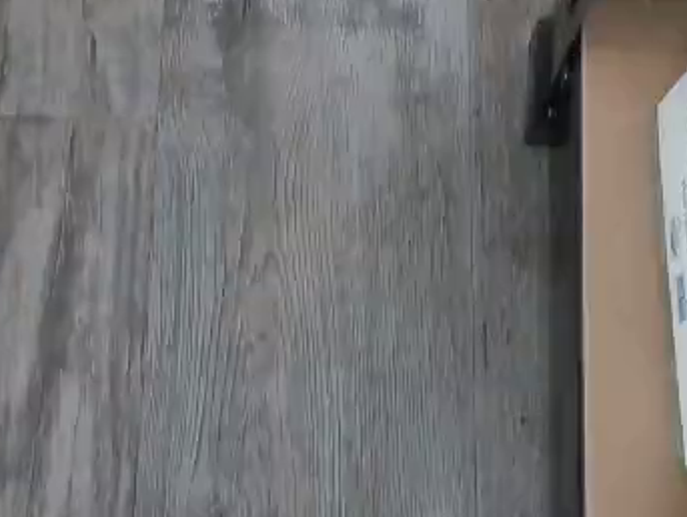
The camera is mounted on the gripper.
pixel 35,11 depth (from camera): 0.507 m
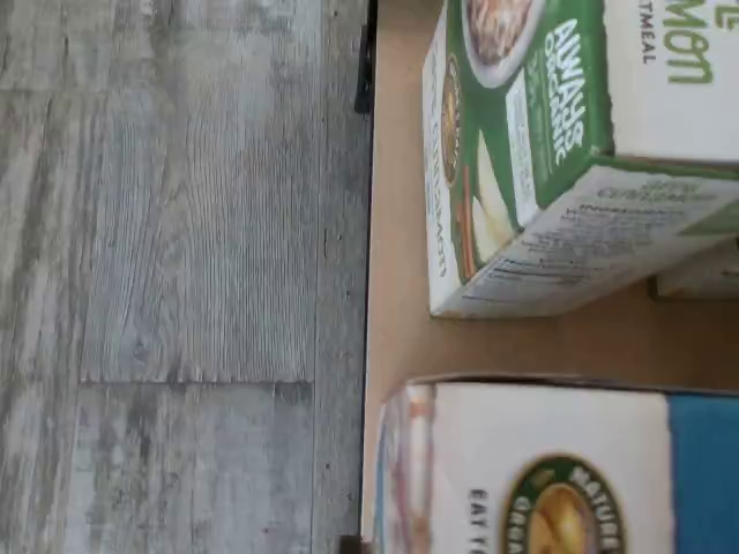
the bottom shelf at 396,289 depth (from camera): 0.337 m
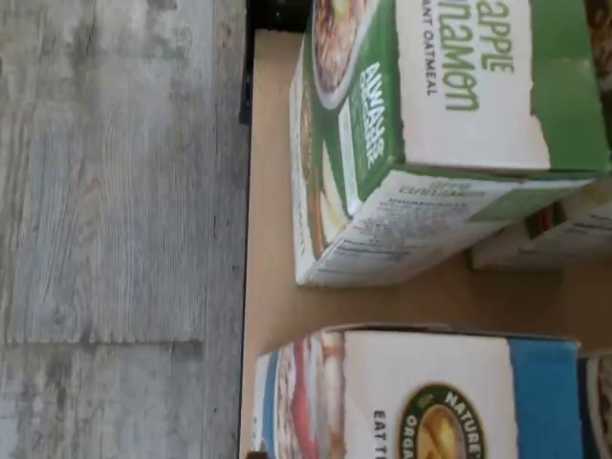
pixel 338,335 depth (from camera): 0.138 m
